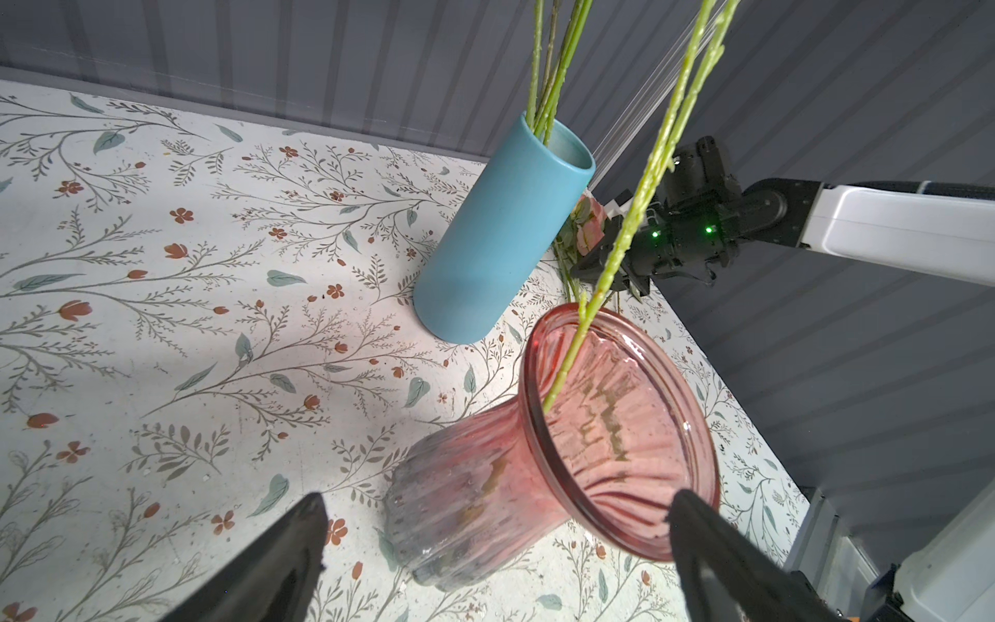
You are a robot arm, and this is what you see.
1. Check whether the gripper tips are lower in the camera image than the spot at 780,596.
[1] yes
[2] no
2
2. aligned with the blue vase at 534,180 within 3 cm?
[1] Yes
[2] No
2
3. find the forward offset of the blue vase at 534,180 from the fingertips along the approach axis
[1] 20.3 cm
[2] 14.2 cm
1
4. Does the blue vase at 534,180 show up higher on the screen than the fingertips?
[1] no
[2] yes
2
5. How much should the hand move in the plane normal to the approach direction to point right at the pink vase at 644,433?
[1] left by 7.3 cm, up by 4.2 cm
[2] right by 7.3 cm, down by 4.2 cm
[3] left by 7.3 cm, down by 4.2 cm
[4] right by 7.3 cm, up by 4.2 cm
2
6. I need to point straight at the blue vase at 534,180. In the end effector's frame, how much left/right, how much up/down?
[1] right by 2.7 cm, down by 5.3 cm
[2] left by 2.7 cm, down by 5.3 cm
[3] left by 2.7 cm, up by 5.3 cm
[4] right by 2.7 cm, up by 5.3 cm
4
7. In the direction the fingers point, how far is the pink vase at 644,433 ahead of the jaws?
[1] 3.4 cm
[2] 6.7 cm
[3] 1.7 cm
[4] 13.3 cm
2
